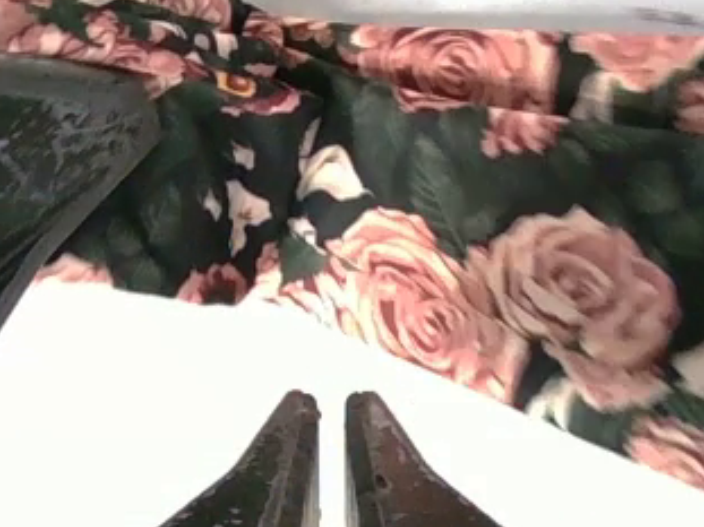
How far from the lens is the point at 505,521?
16.8 centimetres

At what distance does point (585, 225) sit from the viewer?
135 mm

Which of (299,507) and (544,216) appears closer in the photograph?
(299,507)

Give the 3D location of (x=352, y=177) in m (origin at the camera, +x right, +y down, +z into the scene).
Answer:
(0.000, -0.014, 0.166)

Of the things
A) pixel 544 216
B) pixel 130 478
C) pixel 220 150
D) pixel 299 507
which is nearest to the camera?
pixel 299 507

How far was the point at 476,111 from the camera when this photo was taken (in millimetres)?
145

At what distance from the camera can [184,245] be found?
0.547ft

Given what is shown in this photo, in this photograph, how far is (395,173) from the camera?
0.159 metres

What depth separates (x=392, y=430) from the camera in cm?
12.2

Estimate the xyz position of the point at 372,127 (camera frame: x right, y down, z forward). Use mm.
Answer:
(3, -22, 161)

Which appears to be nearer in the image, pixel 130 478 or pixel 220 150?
pixel 220 150

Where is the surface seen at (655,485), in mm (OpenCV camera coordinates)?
(46, 34, 148)

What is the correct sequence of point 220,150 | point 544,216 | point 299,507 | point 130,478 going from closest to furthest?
point 299,507, point 544,216, point 220,150, point 130,478

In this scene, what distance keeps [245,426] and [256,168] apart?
0.066m

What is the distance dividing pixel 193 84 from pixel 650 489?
0.311 feet

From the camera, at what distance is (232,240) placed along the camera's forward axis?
0.177m

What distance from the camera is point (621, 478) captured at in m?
0.152

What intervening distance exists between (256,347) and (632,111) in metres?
0.097

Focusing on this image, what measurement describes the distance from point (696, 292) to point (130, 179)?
0.088 metres

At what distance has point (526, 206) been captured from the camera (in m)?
0.141

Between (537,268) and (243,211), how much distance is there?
0.189 ft

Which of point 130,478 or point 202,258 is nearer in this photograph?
point 202,258
